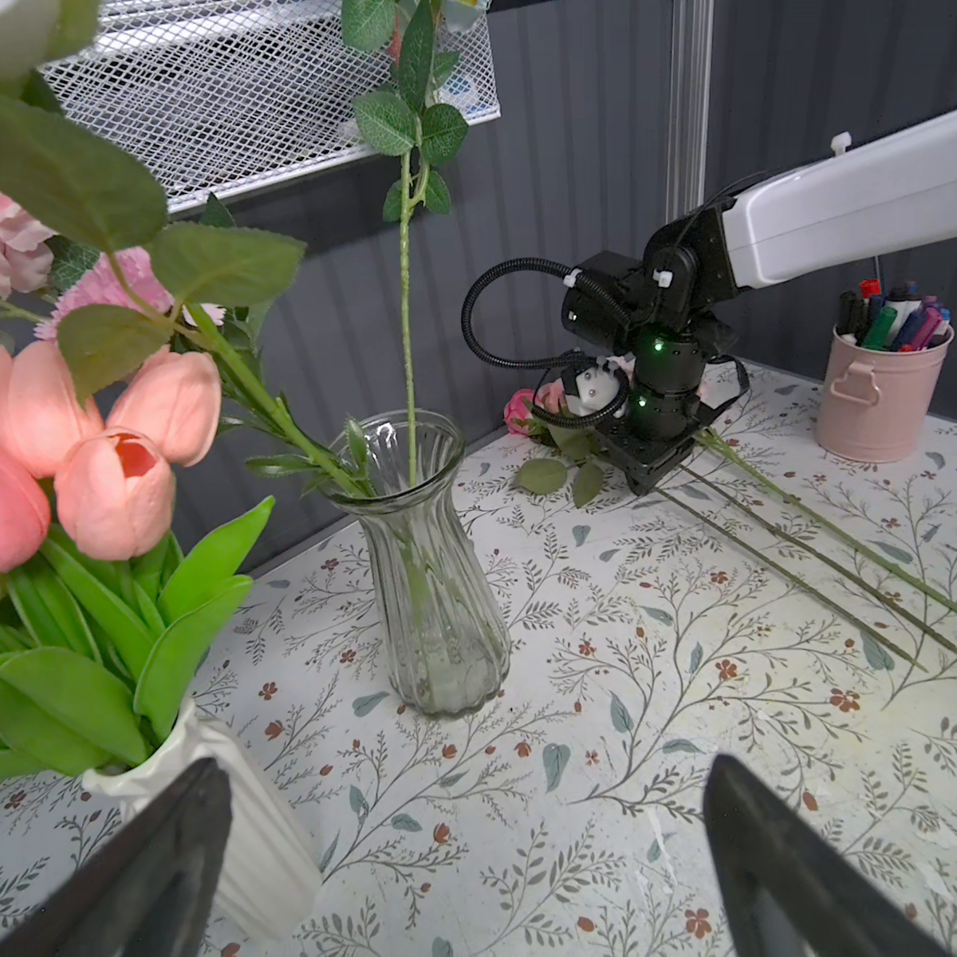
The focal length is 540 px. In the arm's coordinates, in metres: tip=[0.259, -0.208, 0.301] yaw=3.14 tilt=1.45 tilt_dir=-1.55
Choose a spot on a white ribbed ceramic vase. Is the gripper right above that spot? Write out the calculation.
White ribbed ceramic vase: at (267, 838)
Spot straight below the gripper: below the image
Error right in the image ≈ -0.151 m
Error up in the image ≈ 0.091 m
Image right, in the arm's axes = (cos(yaw), sin(yaw)) = (cos(3.14), sin(3.14)) = (-1.000, 0.002)
Image up, in the arm's axes = (-sin(yaw), cos(yaw)) = (-0.002, -1.000)
Move = error right · image right + error up · image up = -0.151 · (-1.000, 0.002) + 0.091 · (-0.002, -1.000) = (0.151, -0.091) m
New position = tip + move = (0.259, -0.208) + (0.151, -0.091) = (0.410, -0.299) m
Distance to move = √(0.151² + (-0.091)²) = 0.176 m
Lined up (within 0.02 m)? 0.176 ≥ 0.02, so no
